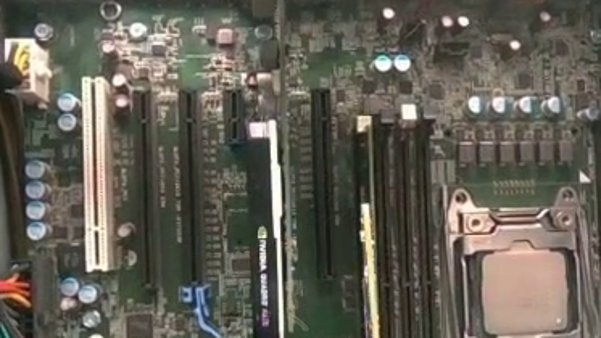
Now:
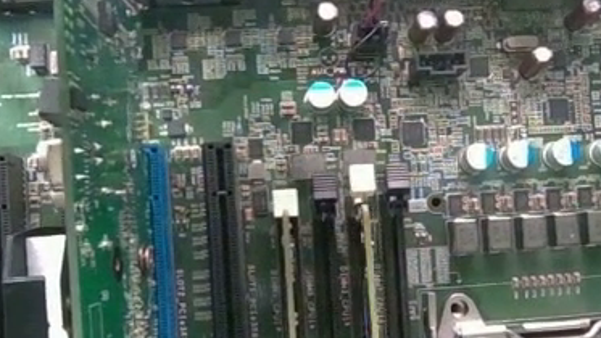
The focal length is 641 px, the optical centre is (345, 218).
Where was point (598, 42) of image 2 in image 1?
[549, 40]
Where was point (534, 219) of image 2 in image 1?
[507, 145]
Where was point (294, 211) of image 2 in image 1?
[370, 129]
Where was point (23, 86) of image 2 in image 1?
[200, 50]
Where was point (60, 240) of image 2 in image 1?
[273, 123]
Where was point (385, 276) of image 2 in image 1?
[418, 176]
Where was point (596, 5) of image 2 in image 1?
[548, 17]
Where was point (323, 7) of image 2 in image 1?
[386, 11]
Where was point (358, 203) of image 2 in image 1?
[404, 129]
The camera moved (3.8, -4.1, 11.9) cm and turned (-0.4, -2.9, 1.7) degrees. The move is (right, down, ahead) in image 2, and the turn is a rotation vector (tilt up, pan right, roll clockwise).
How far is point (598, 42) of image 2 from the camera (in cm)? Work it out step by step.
Match in image 1: (549, 40)
Lens distortion: small
Corrected for the turn = (549, 40) rotated by (0.4, 2.9, -1.7) degrees = (580, 25)
Disparity in x = 580 - 598 = -18 px
Pixels from centre = 580 - 345 = 235 px
Depth = (focal length * move right - pixels from centre * move ahead) / disparity = (641 * 3.8 - 235 * 11.9) / (-18) = (2435.8 - 2796.5) / (-18) = -360.7 / (-18) = 20.0 cm
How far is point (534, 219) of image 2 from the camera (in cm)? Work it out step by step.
Match in image 1: (507, 145)
Lens distortion: small
Corrected for the turn = (507, 145) rotated by (0.4, 2.9, -1.7) degrees = (540, 134)
Disparity in y = 134 - 219 = -85 px
Pixels from centre = 134 - 218 = -84 px
Depth = (focal length * move down - pixels from centre * move ahead) / disparity = (641 * (-4.1) - (-84) * 11.9) / (-85) = (-2628.1 - (-999.6)) / (-85) = -1628.5 / (-85) = 19.2 cm
